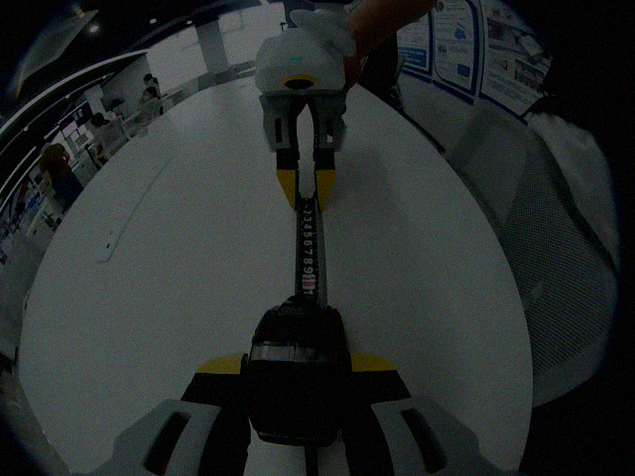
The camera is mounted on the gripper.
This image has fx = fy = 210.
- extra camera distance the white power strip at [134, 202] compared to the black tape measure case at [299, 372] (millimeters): 242
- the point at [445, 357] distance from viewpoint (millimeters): 136
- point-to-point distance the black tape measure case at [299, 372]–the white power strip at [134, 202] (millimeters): 447
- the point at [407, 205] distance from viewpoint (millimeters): 238
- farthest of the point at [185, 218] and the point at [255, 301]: point at [185, 218]
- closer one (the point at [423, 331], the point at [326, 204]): point at [423, 331]
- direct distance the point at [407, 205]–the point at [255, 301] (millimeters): 210
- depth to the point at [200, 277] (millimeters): 205
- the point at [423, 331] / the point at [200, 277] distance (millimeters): 226
